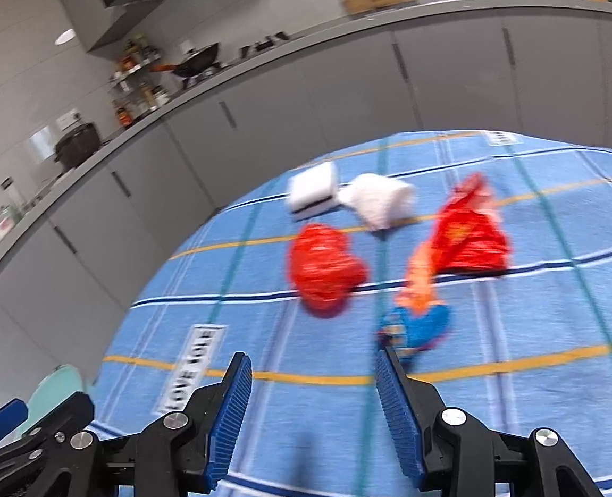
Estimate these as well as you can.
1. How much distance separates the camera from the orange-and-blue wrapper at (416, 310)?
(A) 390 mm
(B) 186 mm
(B) 186 mm
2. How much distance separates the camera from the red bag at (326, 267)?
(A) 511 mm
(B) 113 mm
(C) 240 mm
(C) 240 mm
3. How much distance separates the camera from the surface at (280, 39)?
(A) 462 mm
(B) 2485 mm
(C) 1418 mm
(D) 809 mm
(C) 1418 mm
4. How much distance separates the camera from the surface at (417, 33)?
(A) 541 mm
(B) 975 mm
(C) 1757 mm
(B) 975 mm
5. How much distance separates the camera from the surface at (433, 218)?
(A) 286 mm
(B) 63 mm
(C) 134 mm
(A) 286 mm
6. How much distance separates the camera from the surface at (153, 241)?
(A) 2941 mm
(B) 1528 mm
(B) 1528 mm
